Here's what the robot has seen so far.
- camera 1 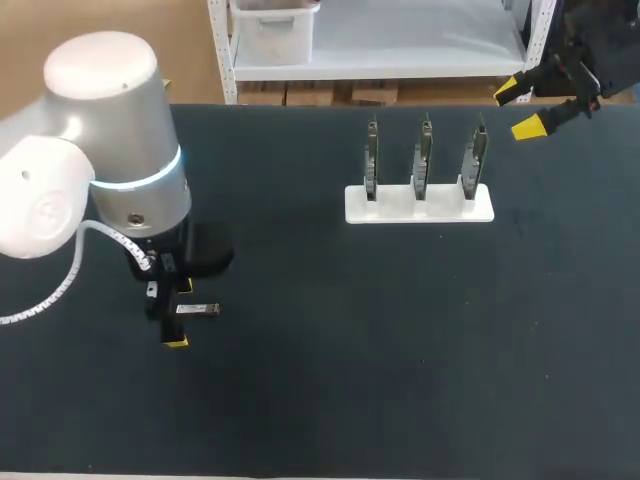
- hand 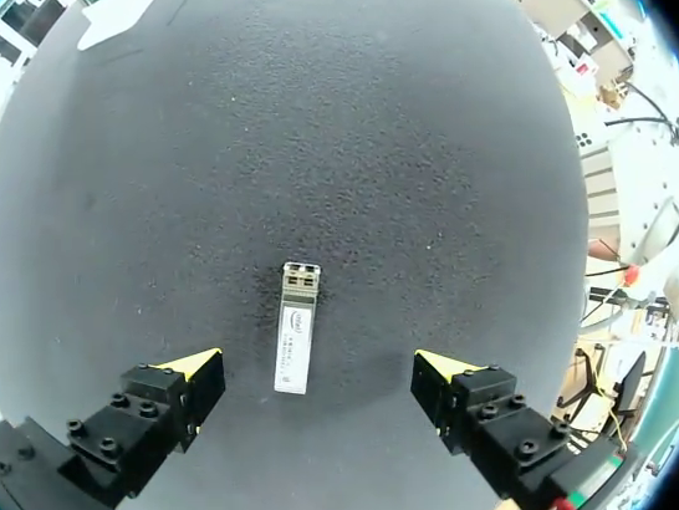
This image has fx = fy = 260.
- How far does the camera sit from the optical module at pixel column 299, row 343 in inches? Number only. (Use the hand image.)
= 3.9
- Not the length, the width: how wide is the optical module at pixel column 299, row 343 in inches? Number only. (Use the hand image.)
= 0.5
